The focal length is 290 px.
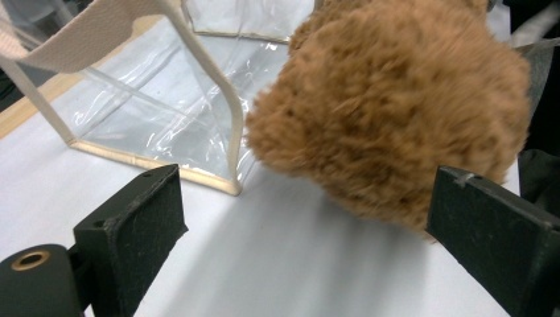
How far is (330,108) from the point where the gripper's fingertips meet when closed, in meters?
0.049

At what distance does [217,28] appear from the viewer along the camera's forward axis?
0.424 m

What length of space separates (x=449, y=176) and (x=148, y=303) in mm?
211

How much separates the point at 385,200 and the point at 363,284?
0.261ft

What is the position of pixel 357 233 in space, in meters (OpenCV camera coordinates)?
(0.060, 0.058, 0.221)

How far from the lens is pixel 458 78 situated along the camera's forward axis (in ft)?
0.432

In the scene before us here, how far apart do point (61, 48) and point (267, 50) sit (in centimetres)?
26.7

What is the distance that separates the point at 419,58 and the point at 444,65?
0.48 inches

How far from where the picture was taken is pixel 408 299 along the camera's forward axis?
0.623ft

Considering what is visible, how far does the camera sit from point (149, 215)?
0.075 metres

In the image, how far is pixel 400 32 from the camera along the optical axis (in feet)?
0.438

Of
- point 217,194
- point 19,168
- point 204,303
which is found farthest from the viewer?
point 19,168

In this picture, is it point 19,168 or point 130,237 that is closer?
point 130,237

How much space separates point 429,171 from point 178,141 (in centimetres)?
24.4

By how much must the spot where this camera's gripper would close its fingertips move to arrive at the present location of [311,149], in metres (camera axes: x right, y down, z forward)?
(0.007, -0.012, 0.042)

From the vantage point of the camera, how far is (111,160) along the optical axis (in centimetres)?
29.1

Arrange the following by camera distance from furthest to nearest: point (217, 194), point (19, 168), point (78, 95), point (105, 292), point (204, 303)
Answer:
1. point (78, 95)
2. point (19, 168)
3. point (217, 194)
4. point (204, 303)
5. point (105, 292)

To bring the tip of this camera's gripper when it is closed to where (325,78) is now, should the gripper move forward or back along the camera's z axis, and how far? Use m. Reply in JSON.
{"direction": "forward", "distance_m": 0.033}

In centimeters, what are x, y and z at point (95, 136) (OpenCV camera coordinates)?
(-20.3, -2.4, 31.4)

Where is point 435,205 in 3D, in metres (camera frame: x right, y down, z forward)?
(0.049, 0.015, 0.089)

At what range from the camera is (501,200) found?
67 millimetres

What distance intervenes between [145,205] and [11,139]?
14.66 inches

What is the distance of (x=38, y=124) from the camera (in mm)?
337

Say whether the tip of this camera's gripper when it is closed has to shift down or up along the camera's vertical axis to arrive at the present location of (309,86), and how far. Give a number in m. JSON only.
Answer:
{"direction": "up", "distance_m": 0.045}

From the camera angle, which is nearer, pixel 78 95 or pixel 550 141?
pixel 78 95

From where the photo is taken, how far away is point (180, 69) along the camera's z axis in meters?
0.378

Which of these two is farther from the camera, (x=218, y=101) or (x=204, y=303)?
(x=218, y=101)
